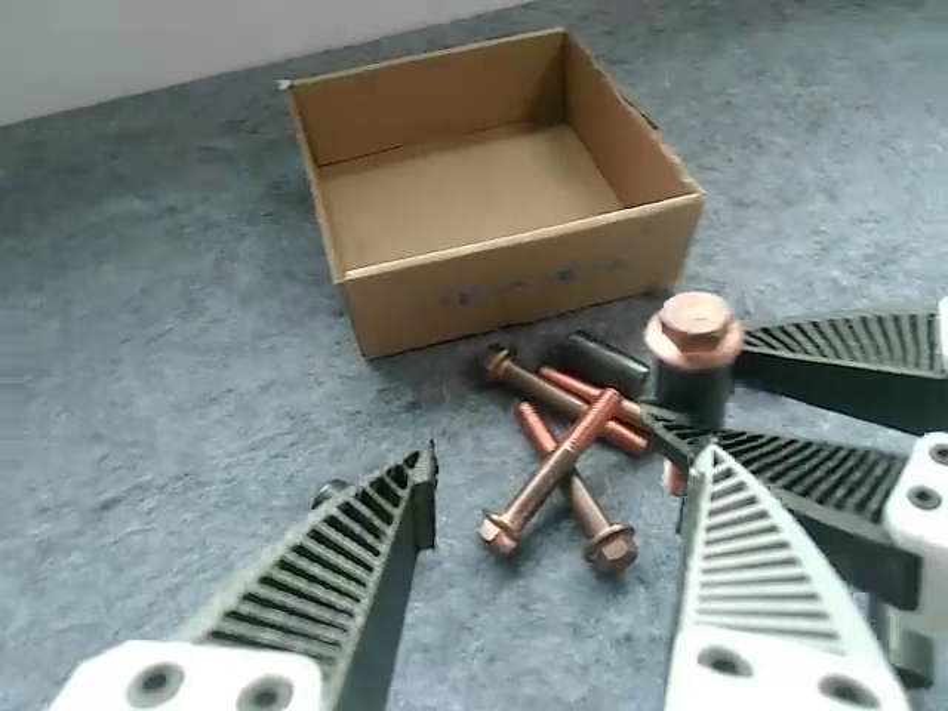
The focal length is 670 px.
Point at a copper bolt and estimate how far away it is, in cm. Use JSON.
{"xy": [501, 526], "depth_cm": 23.0}
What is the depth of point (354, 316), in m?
0.266
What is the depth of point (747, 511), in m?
0.100
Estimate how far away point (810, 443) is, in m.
0.144
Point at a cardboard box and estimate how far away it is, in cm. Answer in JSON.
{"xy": [495, 188], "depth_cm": 35.8}
